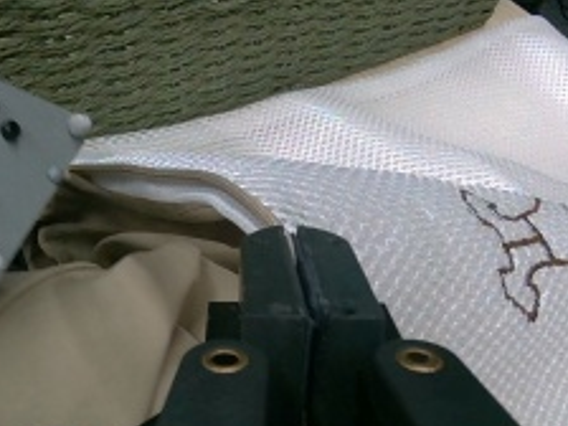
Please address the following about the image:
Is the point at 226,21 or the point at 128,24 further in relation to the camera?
the point at 226,21

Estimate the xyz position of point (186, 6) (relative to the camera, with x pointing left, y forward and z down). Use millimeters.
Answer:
(46, 258, -96)

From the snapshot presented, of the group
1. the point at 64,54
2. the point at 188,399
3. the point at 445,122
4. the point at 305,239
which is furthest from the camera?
the point at 445,122

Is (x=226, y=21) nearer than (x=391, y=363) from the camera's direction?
No

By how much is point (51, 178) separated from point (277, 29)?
0.209m

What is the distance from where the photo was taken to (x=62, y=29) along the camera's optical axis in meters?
0.229

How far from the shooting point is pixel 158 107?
296mm

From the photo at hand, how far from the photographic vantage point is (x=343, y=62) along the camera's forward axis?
0.357 meters

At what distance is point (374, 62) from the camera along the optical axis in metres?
0.375

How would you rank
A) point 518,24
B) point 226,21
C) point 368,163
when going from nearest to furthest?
1. point 226,21
2. point 368,163
3. point 518,24

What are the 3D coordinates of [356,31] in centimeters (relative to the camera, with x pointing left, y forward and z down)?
(-4.3, 34.2, -10.9)

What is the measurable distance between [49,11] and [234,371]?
0.663ft

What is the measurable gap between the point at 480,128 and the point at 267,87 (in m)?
0.138

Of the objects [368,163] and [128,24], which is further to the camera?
[368,163]

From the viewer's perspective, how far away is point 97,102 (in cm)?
26.8

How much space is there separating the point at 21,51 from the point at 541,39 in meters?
0.347

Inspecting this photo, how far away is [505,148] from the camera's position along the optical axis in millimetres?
355

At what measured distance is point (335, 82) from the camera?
36.7 centimetres

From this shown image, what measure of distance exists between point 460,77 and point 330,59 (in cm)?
9.8

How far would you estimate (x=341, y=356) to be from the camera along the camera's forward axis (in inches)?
3.17

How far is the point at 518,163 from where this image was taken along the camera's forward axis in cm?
34.7

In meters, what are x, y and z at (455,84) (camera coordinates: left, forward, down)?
(-0.113, 0.382, -0.085)

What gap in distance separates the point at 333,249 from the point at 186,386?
0.159 ft
